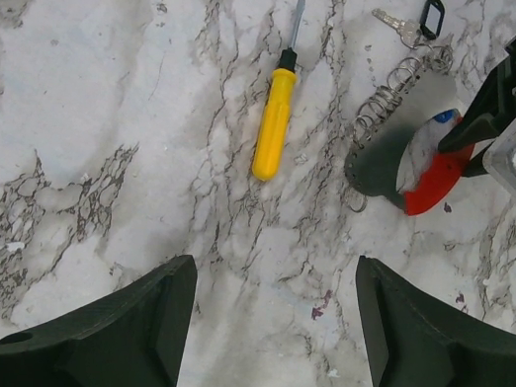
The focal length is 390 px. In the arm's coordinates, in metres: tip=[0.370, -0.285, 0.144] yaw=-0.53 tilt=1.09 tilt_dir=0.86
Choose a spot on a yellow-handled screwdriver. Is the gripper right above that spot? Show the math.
Yellow-handled screwdriver: pixel (277, 110)
Spot straight below the gripper: (221, 277)
Error right in the image ~ 0.031 m
Error up in the image ~ 0.118 m
Image right, in the arm's axes = (cos(yaw), sin(yaw)) = (cos(-0.53), sin(-0.53)) = (0.863, -0.506)
Image up, in the arm's axes = (-sin(yaw), cos(yaw)) = (0.506, 0.863)
Move = error right * image right + error up * image up = 0.031 * (0.863, -0.506) + 0.118 * (0.506, 0.863) = (0.086, 0.086) m
New position = tip + move = (0.370, -0.285) + (0.086, 0.086) = (0.456, -0.199) m
Distance to move = sqrt(0.086**2 + 0.086**2) = 0.122 m
Lined up (within 0.02 m)? 0.122 >= 0.02, so no
